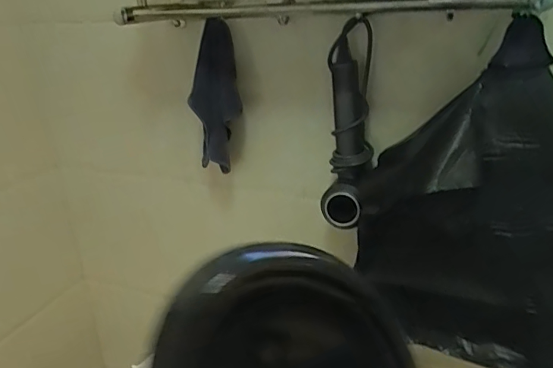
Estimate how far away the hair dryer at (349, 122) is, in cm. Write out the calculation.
Edges: (356, 15), (344, 230)
Real size: about 32.0 cm
Apparent size = sqrt((356 - 344)^2 + (230 - 15)^2) = 215 px
Focal length: about 460 px
Distance = focal length * real size / apparent size = 460 * 32.0 / 215 = 68.5 cm
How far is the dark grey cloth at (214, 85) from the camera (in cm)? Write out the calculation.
Edges: (206, 18), (228, 172)
Real size: about 25.4 cm
Apparent size = sqrt((228 - 206)^2 + (172 - 18)^2) = 156 px
Distance = focal length * real size / apparent size = 460 * 25.4 / 156 = 74.9 cm
